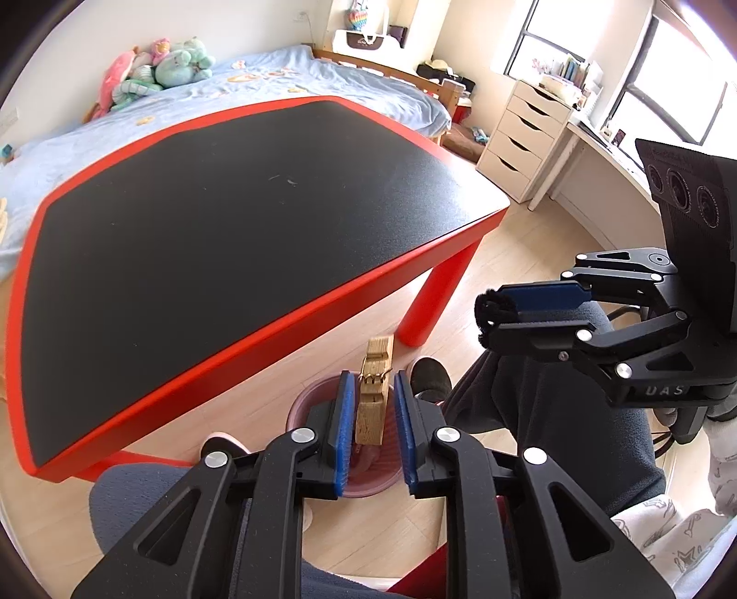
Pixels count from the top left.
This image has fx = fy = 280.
depth check: the surface at (181,359) beyond the wooden clothespin at (374,406)? True or false?
True.
Please tell me the depth of the surface at (481,408) as seen from the camera. Use cm. Use a full sentence.
From the lens, the surface at (481,408) is about 35.2 centimeters away.
dist the wooden clothespin at (374,406) to the surface at (181,359)? Use cm. Use a full sentence.
Going straight from the wooden clothespin at (374,406) to the surface at (181,359) covers 14.8 centimeters.
Estimate the distance that separates the surface at (447,358) and the surface at (562,157). Use cm. Use a full sentence.
The distance of the surface at (447,358) from the surface at (562,157) is about 129.0 centimeters.
So how far away from us is the surface at (290,288) in this picture? Use cm. Use a full sentence.
The camera is separated from the surface at (290,288) by 22.1 centimeters.
